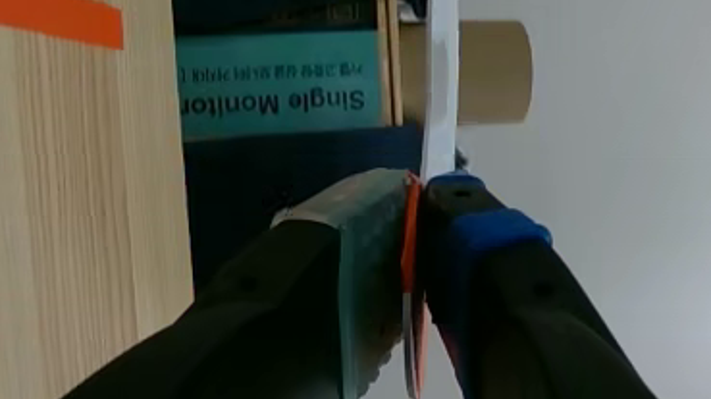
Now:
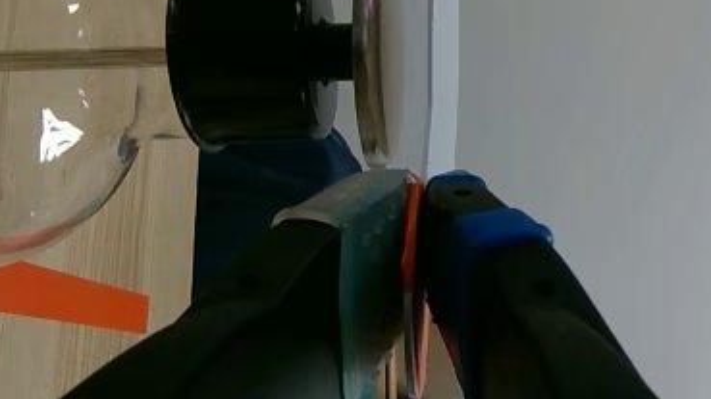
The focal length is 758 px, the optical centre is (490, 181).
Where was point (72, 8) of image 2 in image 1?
out of view
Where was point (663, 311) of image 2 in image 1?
[681, 43]
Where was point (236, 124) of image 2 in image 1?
moved
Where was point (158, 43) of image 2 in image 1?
out of view
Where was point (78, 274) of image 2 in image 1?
out of view
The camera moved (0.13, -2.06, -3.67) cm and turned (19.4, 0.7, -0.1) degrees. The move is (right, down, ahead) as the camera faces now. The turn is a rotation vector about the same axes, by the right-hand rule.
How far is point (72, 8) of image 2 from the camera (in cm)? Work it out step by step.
In image 1: out of view, so can't triangulate
Depth ≈ 14.1 cm
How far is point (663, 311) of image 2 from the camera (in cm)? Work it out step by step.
In image 1: (681, 43)
Lens distortion: small
Corrected for the turn = (681, 43) rotated by (-19.4, -0.7, 0.1) degrees = (670, 303)
Parallax in y = 303 − 311 = -8 px, too small to triangulate
Depth ≈ 105.5 cm
